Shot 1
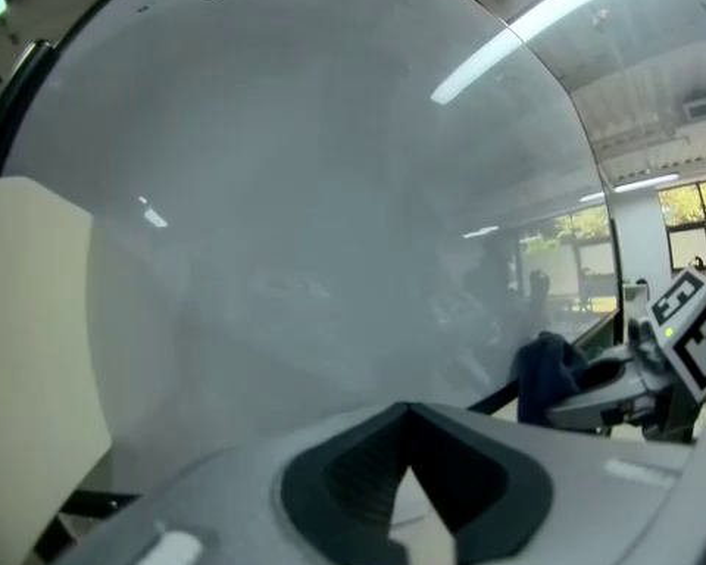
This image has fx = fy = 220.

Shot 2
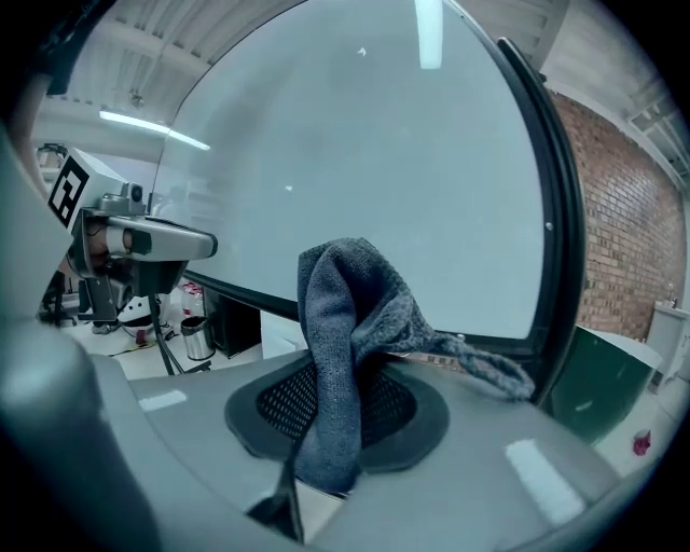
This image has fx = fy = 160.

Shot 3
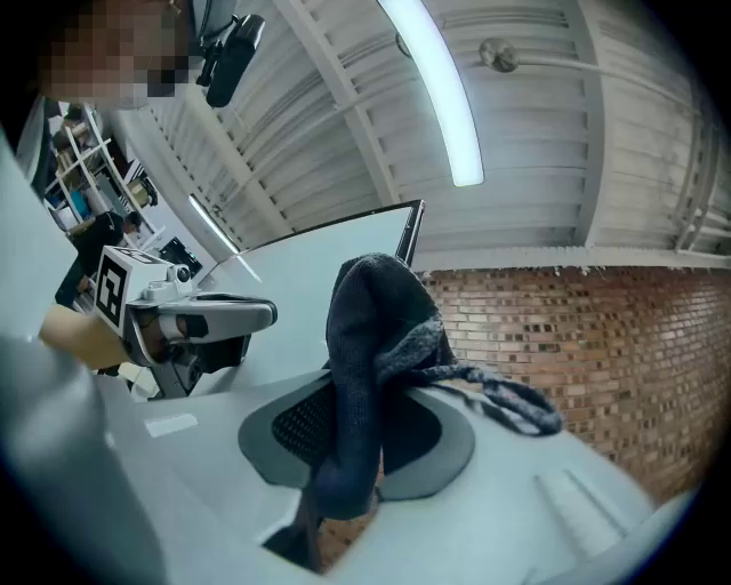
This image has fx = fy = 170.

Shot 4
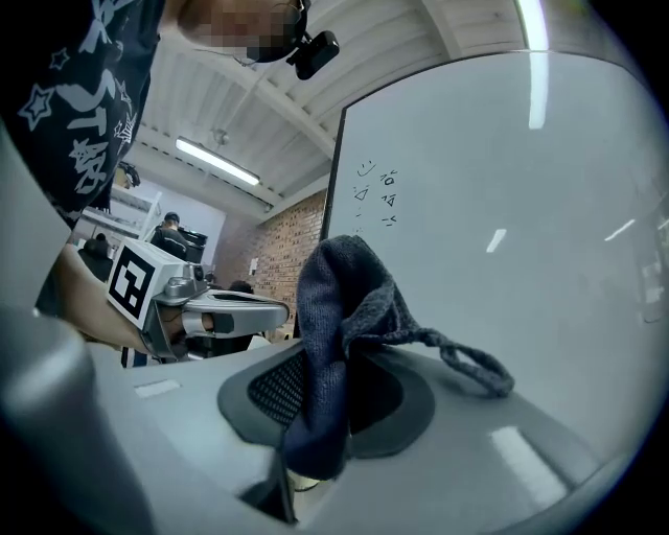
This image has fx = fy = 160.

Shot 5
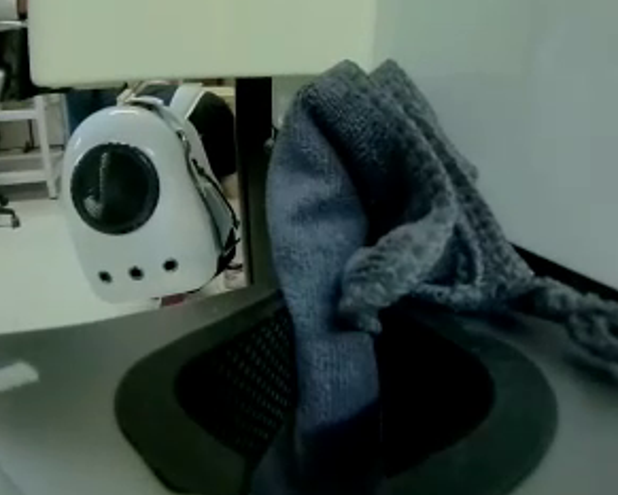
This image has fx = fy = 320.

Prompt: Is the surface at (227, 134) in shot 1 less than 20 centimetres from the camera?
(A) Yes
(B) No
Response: (A) Yes

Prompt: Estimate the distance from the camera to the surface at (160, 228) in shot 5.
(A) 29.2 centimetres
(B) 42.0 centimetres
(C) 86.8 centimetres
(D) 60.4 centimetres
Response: (D) 60.4 centimetres

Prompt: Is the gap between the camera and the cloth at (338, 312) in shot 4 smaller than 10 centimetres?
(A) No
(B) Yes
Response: (B) Yes

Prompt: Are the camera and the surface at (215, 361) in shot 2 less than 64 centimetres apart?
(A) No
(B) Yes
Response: (A) No

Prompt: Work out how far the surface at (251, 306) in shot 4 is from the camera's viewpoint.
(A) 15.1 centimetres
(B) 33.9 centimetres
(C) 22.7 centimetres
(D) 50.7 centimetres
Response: (A) 15.1 centimetres

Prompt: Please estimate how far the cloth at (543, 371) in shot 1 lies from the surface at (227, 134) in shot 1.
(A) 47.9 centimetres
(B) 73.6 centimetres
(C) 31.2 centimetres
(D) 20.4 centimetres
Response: (C) 31.2 centimetres

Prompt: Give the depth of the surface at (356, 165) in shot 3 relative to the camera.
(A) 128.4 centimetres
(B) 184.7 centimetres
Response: (A) 128.4 centimetres

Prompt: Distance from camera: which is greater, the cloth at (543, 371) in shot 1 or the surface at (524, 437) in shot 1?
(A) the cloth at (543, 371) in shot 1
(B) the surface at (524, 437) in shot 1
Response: (A) the cloth at (543, 371) in shot 1

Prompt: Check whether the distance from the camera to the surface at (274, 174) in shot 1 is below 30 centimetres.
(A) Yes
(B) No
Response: (A) Yes

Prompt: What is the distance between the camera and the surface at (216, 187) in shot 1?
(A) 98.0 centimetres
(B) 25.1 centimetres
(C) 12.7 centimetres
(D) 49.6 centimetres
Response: (C) 12.7 centimetres

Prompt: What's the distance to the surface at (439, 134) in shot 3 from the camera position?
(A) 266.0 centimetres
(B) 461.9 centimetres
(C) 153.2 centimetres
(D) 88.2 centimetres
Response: (D) 88.2 centimetres

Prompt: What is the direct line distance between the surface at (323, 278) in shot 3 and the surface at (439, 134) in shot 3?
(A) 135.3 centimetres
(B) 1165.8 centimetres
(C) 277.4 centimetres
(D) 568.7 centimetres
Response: (A) 135.3 centimetres

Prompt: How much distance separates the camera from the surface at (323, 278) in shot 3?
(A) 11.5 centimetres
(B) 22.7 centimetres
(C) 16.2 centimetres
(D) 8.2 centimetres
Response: (B) 22.7 centimetres

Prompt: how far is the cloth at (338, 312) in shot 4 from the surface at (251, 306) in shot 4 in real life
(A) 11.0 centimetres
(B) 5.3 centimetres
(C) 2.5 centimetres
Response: (A) 11.0 centimetres

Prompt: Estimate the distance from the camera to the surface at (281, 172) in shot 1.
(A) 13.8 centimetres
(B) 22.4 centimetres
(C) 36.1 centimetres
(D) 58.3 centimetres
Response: (A) 13.8 centimetres

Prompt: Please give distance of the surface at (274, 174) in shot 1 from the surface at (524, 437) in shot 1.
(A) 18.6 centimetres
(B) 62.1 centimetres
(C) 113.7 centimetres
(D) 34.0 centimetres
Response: (A) 18.6 centimetres

